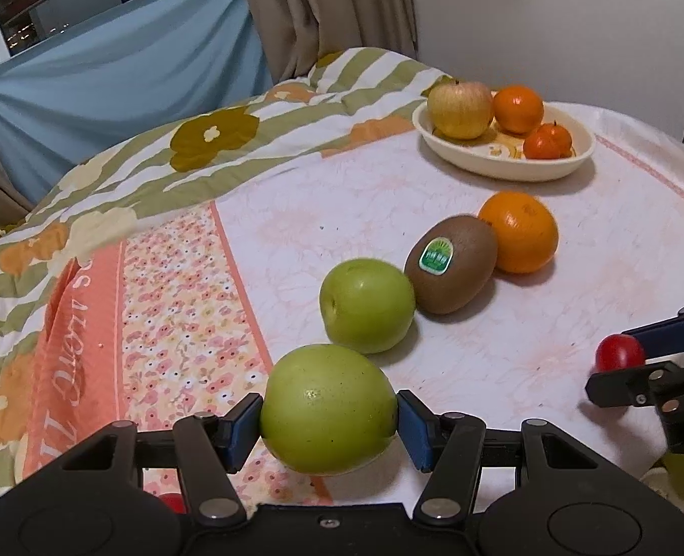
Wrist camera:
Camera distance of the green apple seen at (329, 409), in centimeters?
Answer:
I'd say 11.9 cm.
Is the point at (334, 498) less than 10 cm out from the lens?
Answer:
no
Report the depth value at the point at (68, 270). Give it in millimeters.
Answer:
That's 328 mm.
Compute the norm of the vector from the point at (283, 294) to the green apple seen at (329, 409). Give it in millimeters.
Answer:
Around 151 mm.
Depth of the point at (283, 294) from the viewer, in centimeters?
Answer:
I'd estimate 26.3 cm.
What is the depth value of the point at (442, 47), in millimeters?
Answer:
I'd estimate 1256 mm.
